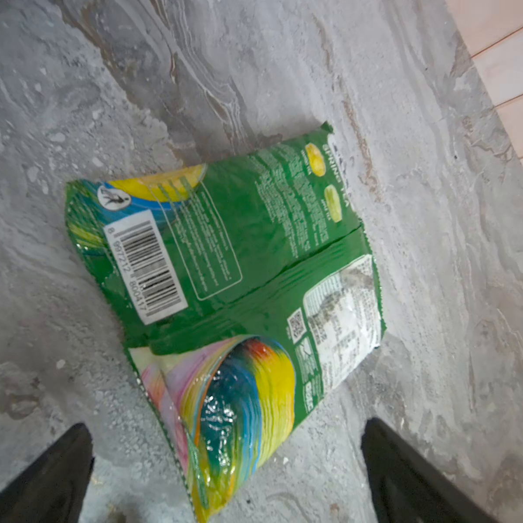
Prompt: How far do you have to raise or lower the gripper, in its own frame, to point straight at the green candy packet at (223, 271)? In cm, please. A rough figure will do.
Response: up 4 cm

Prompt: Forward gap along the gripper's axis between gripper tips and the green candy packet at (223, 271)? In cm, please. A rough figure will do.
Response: ~4 cm

